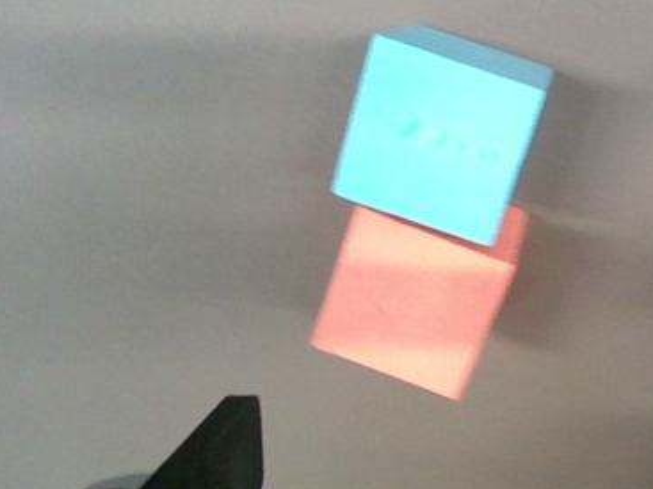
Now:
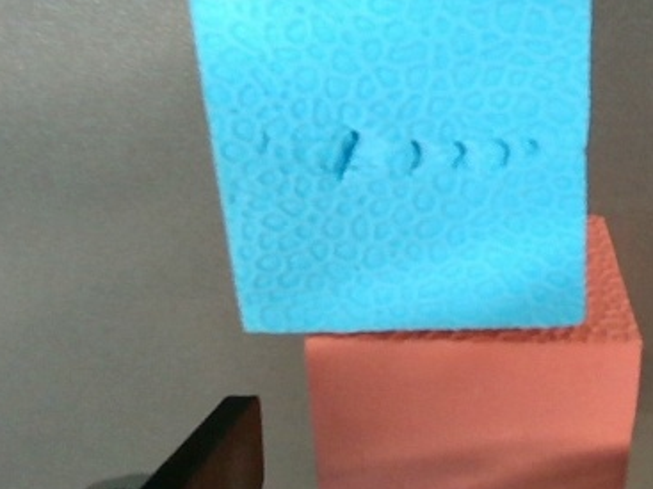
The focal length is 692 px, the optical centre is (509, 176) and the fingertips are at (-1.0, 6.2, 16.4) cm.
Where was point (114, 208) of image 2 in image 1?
[261, 108]
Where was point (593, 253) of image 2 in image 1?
[507, 219]
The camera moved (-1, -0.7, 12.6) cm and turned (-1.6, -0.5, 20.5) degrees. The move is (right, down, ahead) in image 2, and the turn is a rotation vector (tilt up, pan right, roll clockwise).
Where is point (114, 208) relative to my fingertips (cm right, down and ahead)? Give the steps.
Match in image 1: (261, 108)
Lens distortion: small
Corrected for the turn = (261, 108) rotated by (1.6, 0.5, -20.5) degrees = (256, 179)
Disparity in x = 256 − 114 = 142 px
Pixels from centre = 256 − 509 = -253 px
Depth = (focal length × move right − pixels from centre × move ahead) / disparity = (692 × (-1) − (-253) × 12.6) / 142 = (-692 − (-3187.8)) / 142 = 2495.8 / 142 = 17.6 cm
Right of the camera = (x − centre x) × depth / focal length = (114 − 509) × 17.6 / 692 = -10.0 cm
Down from the camera = (y − centre y) × depth / focal length = (208 − 176) × 17.6 / 692 = 0.8 cm
From the fingertips = (right, down, depth) − fingertips = (-10.0, 0.8, 17.6) − (-1.0, 6.2, 16.4) = (-9.0, -5.4, 1.2) cm
If I closed now, would that point be between the fingertips? no
